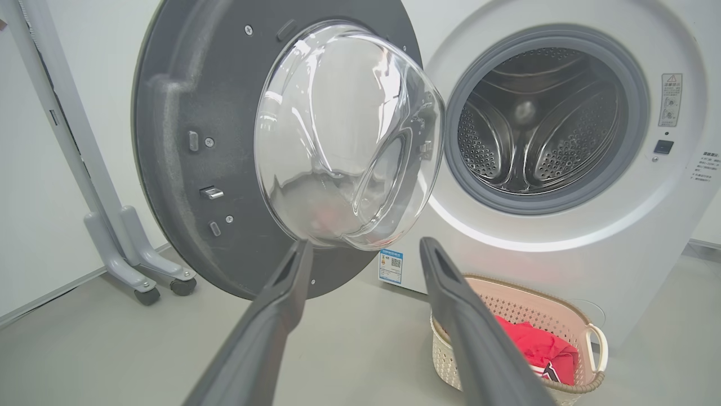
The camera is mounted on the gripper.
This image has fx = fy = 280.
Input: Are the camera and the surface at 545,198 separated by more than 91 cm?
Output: no
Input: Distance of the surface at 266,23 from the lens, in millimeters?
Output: 232 mm or so.
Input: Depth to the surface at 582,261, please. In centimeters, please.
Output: Around 57.1 cm.
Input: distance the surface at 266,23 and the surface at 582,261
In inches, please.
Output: It's about 27.4 in.
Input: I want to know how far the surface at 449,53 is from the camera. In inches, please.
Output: 20.1 in.
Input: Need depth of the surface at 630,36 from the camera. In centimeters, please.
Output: Looks like 39.5 cm.
